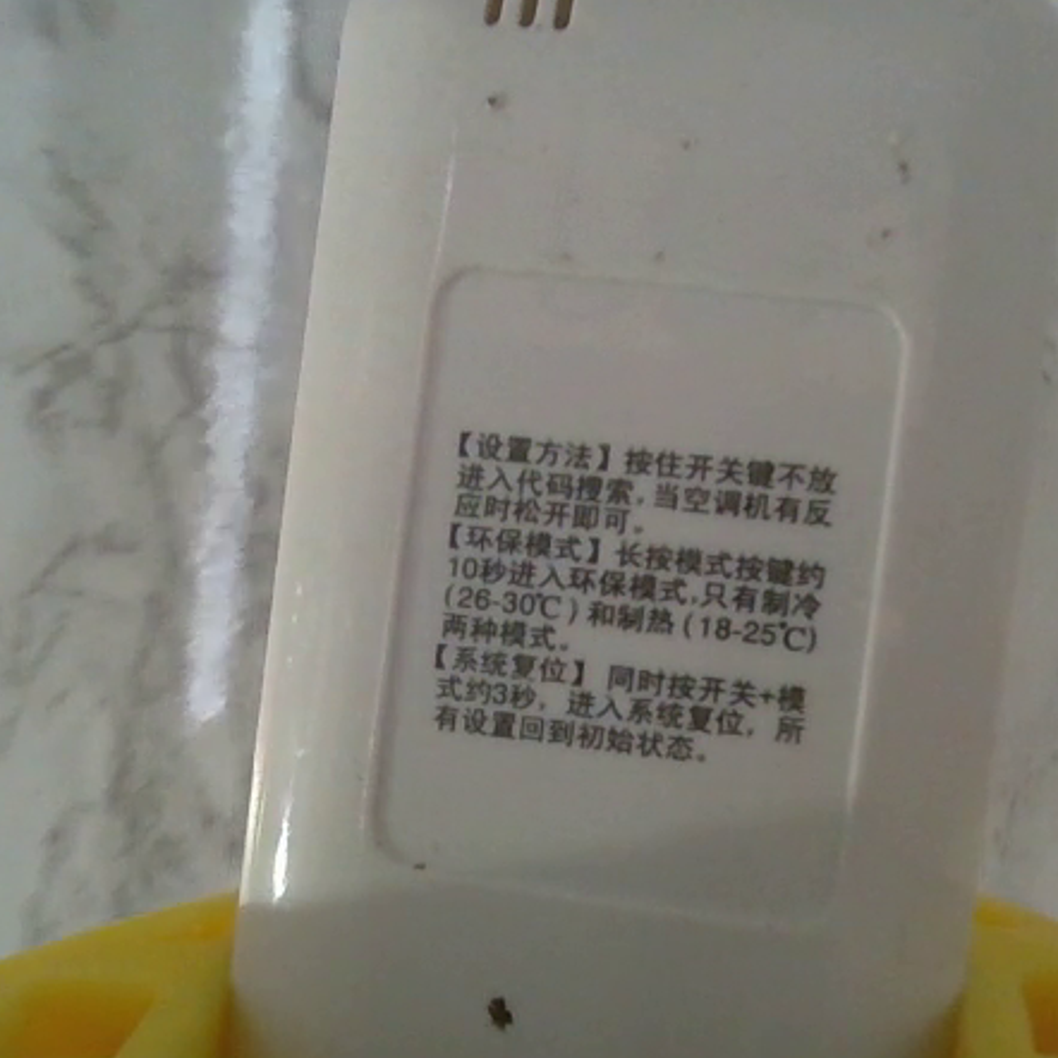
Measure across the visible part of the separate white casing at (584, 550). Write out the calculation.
Physical size: about 5.1 cm
Opposite edges: (286, 517), (1009, 598)
Apparent size = sqrt((1009 - 286)^2 + (598 - 517)^2) = 728 px
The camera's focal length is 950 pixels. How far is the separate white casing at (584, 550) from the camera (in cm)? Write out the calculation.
Distance = focal length * physical size / apparent size = 950 * 5.1 / 728 = 6.7 cm
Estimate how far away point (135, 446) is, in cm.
13.1
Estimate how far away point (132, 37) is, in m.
0.122
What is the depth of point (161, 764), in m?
0.138
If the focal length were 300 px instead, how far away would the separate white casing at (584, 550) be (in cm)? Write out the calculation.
Distance = focal length * physical size / apparent size = 300 * 5.1 / 728 = 2.1 cm
